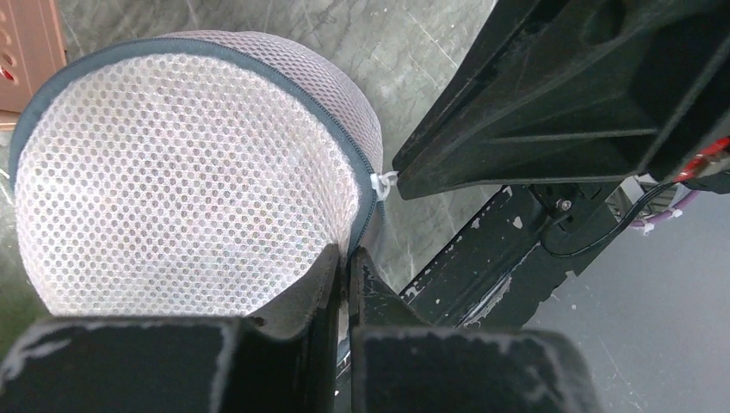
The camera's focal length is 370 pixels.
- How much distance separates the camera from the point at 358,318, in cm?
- 7.8 cm
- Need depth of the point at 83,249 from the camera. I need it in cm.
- 15.5 cm
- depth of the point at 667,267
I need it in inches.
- 15.2 in
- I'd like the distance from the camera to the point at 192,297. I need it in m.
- 0.161 m
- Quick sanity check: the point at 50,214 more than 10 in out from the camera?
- nope
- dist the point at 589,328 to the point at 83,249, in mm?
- 423 mm
